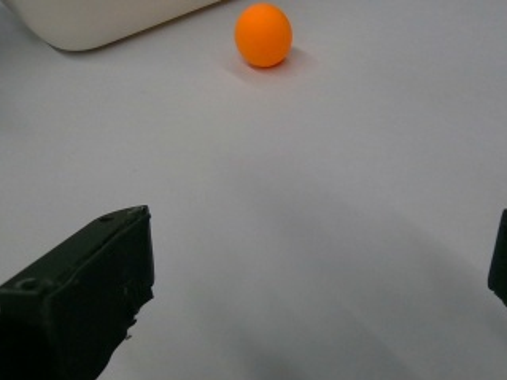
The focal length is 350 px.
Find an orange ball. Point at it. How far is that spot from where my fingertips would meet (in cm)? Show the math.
Where the fingertips would meet: pixel (312, 210), depth ≈ 11.2 cm
Orange ball: pixel (264, 35), depth ≈ 22.6 cm
Forward = object depth - fingertip depth = 22.6 - 11.2 = 11.4 cm
Right of the fingertips ≈ -2.2 cm
Down from the fingertips ≈ -10.8 cm
Total distance = √(forward² + right² + down²) = √(11.4² + (-2.2)² + (-10.8)²) = 15.9 cm
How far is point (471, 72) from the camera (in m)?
0.235
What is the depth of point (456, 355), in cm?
12.2
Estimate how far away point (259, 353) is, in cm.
12.5
